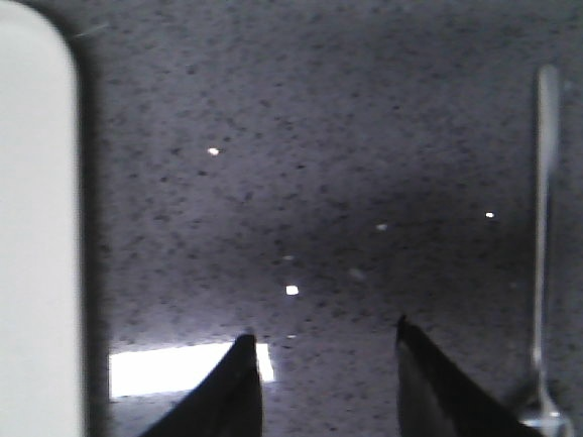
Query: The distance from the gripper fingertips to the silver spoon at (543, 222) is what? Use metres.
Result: 0.141
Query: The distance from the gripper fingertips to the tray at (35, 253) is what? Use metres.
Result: 0.148
